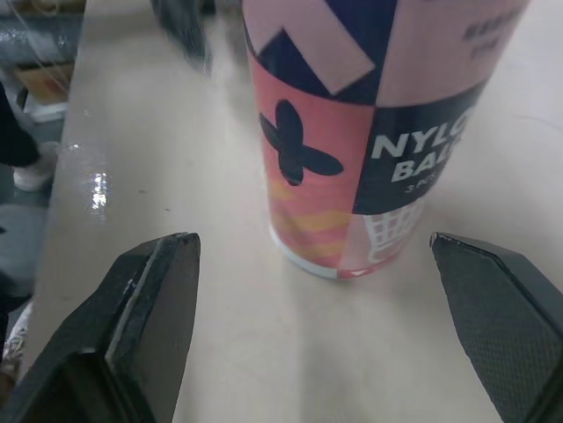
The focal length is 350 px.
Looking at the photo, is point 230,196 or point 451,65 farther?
point 230,196

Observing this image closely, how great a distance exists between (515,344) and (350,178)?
52 mm

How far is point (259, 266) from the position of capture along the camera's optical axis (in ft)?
0.491

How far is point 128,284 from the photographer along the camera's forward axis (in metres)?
0.065

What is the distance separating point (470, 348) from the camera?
0.082 m

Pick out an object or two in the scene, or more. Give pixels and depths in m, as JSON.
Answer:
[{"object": "tube", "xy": [369, 132], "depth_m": 0.080}]

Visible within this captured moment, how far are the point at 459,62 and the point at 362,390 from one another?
108 mm

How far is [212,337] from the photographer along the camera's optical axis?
0.134m

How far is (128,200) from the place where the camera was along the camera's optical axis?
0.171m

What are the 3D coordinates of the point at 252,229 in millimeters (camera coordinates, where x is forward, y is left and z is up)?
(160, 14, -7)

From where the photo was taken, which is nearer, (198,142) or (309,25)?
(309,25)

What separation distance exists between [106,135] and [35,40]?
1189 mm

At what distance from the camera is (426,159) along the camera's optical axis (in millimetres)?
90

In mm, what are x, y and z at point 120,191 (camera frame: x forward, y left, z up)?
(174, 83, 11)

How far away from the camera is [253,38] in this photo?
7.9 cm

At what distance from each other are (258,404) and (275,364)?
14mm

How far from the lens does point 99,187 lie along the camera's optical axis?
0.579ft

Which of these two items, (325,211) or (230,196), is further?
(230,196)
